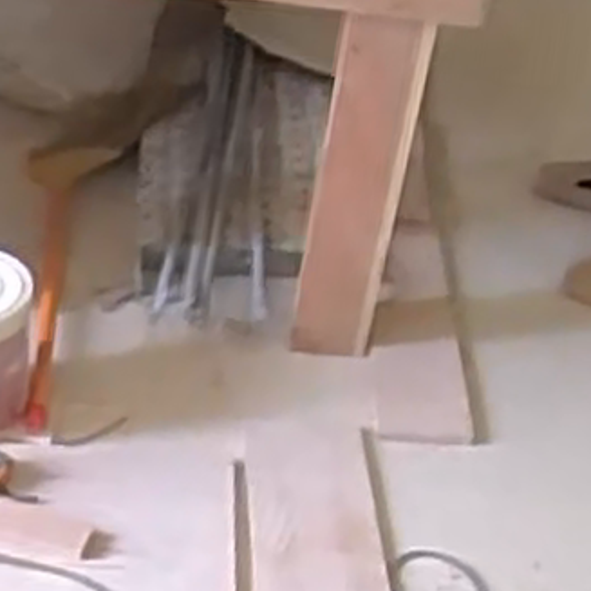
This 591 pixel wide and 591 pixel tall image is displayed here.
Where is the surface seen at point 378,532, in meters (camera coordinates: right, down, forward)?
(0.111, 0.314, 1.858)

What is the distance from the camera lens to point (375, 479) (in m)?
2.042

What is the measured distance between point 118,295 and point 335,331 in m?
0.358

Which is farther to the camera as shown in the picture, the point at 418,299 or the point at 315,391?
the point at 418,299

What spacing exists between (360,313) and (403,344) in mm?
97

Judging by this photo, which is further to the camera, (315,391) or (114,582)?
(315,391)

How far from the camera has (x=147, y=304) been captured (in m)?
2.219

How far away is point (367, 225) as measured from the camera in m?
2.130

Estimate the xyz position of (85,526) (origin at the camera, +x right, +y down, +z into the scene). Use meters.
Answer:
(-0.278, 0.306, 1.862)

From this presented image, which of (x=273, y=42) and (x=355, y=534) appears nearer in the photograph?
(x=355, y=534)

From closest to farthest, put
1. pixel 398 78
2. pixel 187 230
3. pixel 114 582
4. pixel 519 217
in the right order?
pixel 114 582 < pixel 398 78 < pixel 187 230 < pixel 519 217

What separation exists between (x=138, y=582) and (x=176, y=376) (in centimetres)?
40.1

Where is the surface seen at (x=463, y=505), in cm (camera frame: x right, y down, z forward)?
(24.0, 29.7, 198.4)

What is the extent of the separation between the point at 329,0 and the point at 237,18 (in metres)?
1.024

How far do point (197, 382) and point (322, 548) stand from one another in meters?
0.377

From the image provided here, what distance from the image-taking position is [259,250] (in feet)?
7.680

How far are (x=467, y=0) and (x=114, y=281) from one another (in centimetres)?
85.4

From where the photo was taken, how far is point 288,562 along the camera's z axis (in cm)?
182.8

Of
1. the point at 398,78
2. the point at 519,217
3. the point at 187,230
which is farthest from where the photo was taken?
the point at 519,217

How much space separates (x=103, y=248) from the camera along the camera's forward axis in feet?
7.834

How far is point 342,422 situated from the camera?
2.070 metres

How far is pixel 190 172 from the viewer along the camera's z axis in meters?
2.571

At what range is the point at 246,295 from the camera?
2.289 meters
